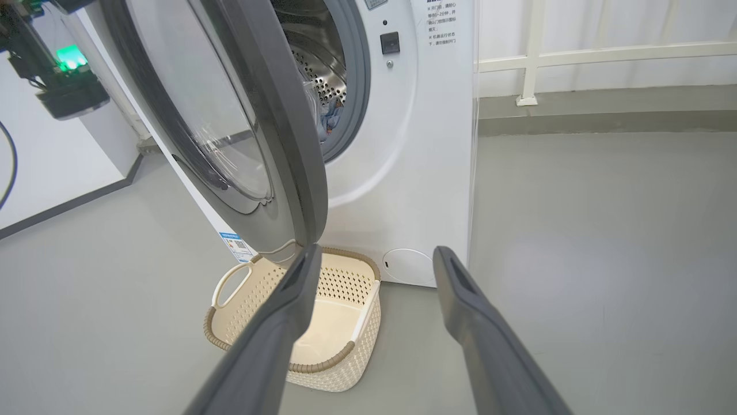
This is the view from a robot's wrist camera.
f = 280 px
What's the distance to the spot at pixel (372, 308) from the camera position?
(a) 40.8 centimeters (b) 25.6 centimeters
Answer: (a)
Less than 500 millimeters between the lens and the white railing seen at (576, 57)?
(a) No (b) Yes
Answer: (a)
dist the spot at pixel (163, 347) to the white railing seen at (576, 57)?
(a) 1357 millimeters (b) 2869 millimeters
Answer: (a)
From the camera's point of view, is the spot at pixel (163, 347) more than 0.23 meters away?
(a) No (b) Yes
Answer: (b)
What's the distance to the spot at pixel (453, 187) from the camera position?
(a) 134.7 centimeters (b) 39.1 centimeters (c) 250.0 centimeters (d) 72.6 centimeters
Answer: (b)
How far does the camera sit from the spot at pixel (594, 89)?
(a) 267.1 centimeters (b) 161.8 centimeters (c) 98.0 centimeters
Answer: (c)
